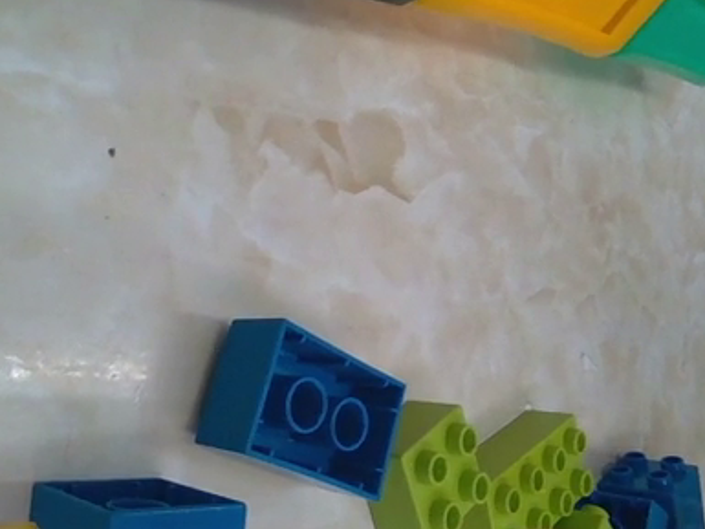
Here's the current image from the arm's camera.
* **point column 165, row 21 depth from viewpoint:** 6.8 inches
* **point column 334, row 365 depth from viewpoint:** 7.1 inches
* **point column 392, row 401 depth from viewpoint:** 7.5 inches
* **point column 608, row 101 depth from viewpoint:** 14.0 inches
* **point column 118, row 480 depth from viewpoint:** 6.0 inches
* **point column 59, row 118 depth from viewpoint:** 5.9 inches
